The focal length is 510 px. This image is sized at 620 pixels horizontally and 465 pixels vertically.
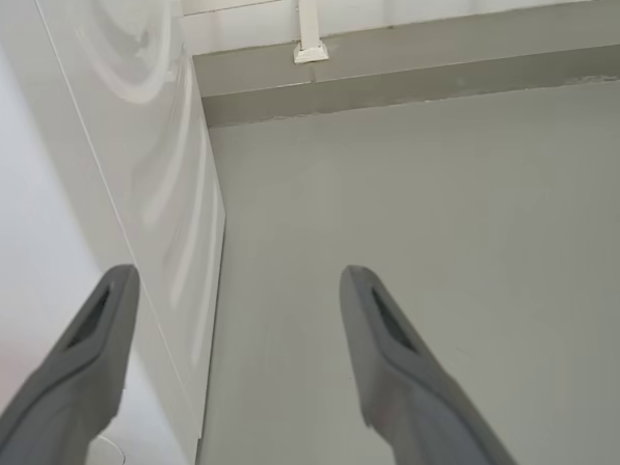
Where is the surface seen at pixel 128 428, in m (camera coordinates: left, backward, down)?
(0.152, -0.421, 0.166)

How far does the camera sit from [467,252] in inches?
28.09

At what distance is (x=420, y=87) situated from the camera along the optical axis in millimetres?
1018

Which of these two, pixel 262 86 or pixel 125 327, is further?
pixel 262 86

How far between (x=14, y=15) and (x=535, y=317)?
0.601 metres

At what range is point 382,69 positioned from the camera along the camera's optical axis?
1.024 m

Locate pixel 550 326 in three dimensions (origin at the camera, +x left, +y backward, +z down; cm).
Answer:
(-26.1, -61.7, 10.3)

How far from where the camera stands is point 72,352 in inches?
2.87

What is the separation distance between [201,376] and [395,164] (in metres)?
0.498

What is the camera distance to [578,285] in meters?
0.657

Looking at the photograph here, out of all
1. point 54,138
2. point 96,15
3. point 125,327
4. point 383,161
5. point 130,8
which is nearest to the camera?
point 125,327

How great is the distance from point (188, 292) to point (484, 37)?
2.859 ft

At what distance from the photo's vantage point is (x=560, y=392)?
55.7 cm

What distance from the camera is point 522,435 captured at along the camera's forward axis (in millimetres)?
527

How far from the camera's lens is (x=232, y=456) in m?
0.522

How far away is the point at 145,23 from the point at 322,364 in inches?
16.08

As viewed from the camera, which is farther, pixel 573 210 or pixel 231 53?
pixel 231 53

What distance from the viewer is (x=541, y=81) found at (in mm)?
1021

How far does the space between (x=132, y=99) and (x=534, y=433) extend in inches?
18.74

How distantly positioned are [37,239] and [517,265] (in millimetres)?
584

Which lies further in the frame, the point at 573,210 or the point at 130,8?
the point at 573,210

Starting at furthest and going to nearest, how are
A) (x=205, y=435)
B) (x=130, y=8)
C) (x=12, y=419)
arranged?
(x=205, y=435), (x=130, y=8), (x=12, y=419)

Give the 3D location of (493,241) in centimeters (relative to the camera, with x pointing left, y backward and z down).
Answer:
(-23.9, -72.4, 1.1)
